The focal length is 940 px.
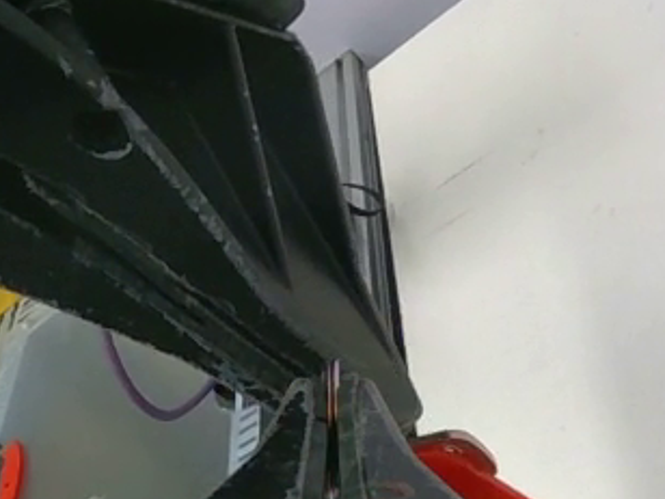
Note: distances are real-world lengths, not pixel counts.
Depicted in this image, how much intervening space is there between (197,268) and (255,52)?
50 mm

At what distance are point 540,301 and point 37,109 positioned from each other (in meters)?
0.414

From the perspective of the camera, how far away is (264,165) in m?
0.170

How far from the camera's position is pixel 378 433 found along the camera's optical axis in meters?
0.112

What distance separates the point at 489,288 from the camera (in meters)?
0.546

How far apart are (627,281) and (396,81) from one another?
0.350 meters

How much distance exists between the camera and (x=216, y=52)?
0.553 feet

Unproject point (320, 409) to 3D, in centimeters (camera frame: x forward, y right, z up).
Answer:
(12.5, -0.2, -2.2)

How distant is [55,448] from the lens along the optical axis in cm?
80.9

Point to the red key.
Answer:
[491, 497]

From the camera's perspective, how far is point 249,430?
24.53 inches

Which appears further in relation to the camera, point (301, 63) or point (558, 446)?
point (558, 446)

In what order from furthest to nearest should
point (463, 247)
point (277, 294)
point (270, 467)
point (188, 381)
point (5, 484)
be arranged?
point (5, 484)
point (188, 381)
point (463, 247)
point (277, 294)
point (270, 467)

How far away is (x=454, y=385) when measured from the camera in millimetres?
518

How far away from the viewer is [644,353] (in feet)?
1.448

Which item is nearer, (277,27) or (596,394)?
(277,27)

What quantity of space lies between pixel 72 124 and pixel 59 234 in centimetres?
2.2

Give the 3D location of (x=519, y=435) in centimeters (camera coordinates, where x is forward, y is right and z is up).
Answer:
(46.4, 9.4, -9.4)
